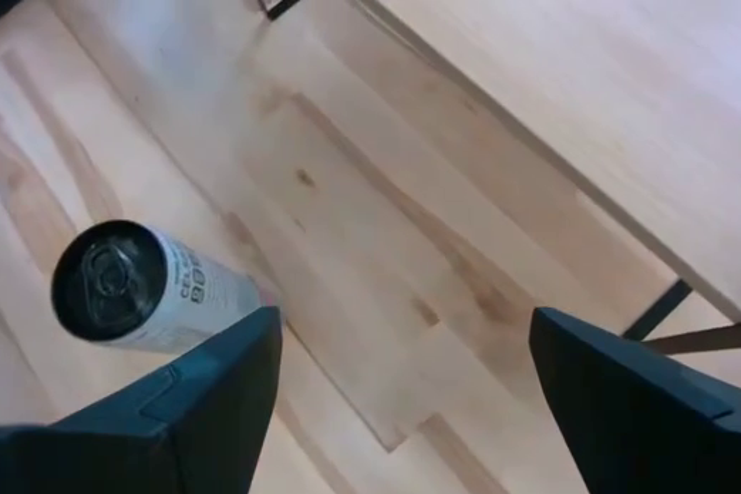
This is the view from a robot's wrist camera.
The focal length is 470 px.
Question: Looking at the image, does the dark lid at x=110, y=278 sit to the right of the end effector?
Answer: No.

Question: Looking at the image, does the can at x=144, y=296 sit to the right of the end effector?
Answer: No.

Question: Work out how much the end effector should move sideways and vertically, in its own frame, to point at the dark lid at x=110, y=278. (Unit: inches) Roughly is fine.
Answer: Left: 5 in, down: 1 in.

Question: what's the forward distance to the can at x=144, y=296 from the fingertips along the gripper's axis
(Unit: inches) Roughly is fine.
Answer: 3 in.

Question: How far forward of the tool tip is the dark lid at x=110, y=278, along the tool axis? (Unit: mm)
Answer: 88 mm.

